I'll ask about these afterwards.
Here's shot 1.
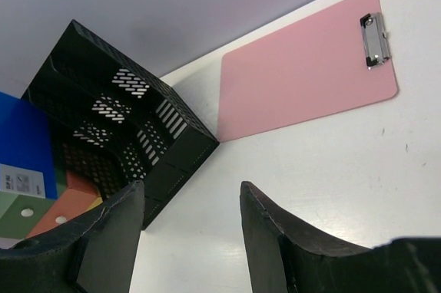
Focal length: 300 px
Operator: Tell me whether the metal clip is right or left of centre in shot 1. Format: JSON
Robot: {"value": "right"}
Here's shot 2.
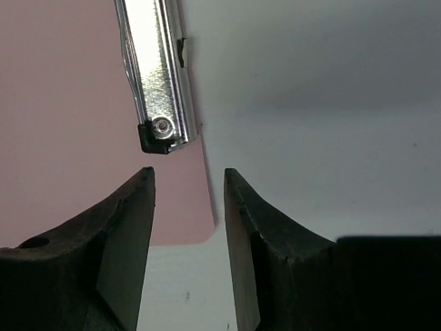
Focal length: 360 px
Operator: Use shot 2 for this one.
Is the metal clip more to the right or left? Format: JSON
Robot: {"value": "left"}
